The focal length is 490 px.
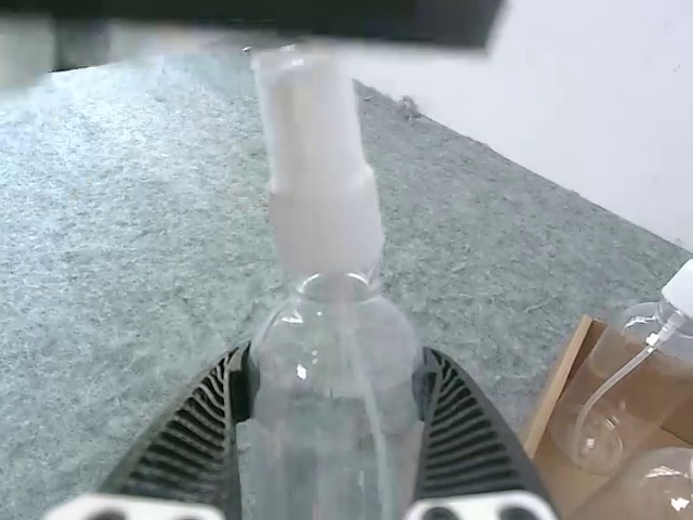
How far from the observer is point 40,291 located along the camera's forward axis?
1.042 ft

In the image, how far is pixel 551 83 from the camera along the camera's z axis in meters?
0.52

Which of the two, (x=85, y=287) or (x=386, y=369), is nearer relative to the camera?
(x=386, y=369)

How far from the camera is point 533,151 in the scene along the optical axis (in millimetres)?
543

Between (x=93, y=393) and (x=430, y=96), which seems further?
(x=430, y=96)

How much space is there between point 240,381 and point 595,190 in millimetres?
501

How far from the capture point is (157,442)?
3.51 inches

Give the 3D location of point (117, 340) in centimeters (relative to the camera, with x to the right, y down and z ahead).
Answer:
(-13.4, 4.9, 29.5)

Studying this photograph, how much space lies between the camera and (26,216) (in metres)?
0.37

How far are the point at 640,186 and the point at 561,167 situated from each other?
0.255ft

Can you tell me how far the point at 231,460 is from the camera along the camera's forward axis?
9.2 centimetres

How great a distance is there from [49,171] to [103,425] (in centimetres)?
25.2

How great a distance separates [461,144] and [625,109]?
0.16 m

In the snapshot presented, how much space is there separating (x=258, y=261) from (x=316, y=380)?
0.824 ft

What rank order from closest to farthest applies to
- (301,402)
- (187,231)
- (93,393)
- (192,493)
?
(192,493) < (301,402) < (93,393) < (187,231)

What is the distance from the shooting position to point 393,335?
12.4 cm

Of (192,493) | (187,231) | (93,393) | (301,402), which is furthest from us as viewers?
(187,231)

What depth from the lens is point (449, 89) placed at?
0.59 metres

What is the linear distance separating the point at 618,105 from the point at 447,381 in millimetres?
476

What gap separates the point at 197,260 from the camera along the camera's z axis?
0.35 m

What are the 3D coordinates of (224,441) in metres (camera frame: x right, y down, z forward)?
(-0.023, 0.035, 0.095)

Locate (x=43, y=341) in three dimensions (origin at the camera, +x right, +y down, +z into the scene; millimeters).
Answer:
(-176, 49, 290)

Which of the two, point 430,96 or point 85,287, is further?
point 430,96
